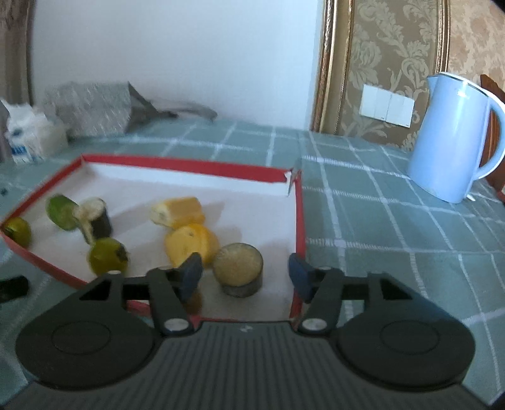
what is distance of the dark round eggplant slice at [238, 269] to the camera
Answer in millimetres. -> 159
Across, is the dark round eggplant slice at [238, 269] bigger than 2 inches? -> No.
